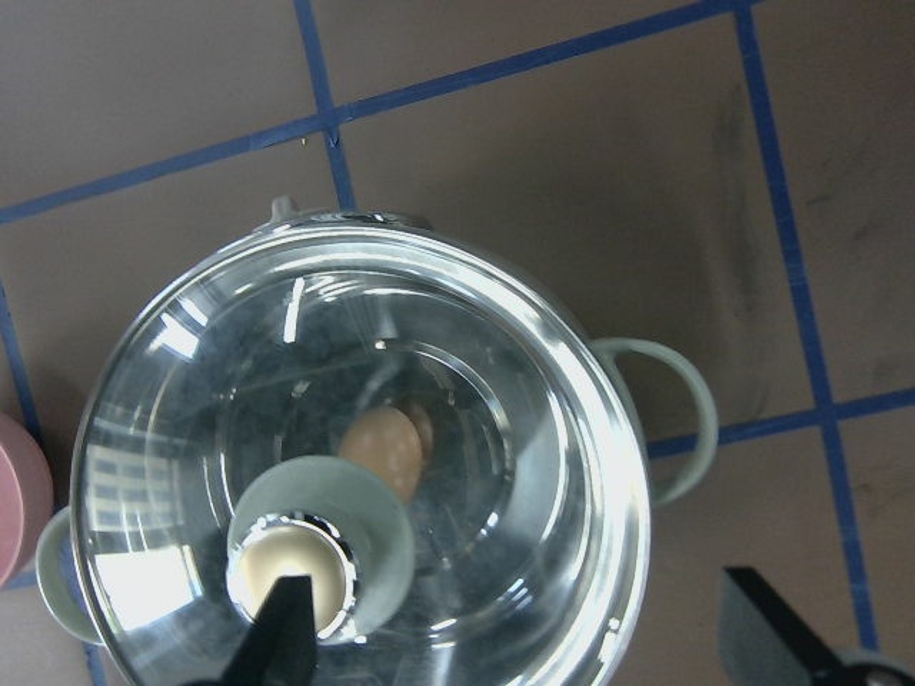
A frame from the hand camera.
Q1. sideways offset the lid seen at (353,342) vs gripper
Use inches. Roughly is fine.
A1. Best guess: 3 in to the left.

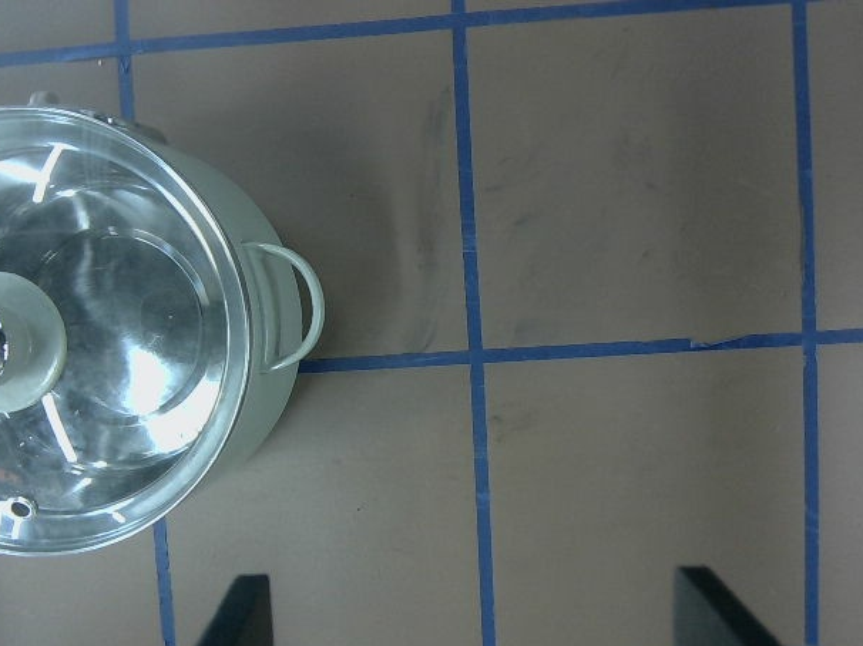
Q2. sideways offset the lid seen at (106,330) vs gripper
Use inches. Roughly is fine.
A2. Best guess: 8 in to the left.

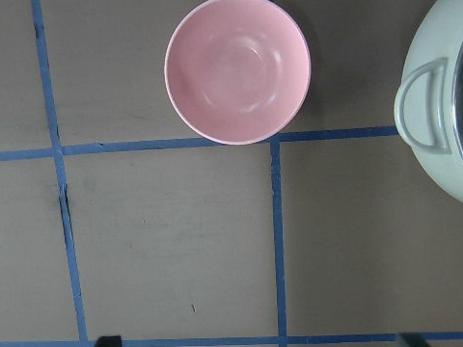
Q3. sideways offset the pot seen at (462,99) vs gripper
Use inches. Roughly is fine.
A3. Best guess: 7 in to the right.

